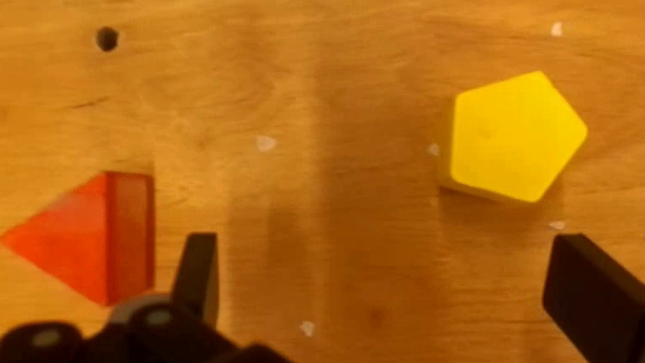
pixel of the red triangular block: column 79, row 239
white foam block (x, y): Not found
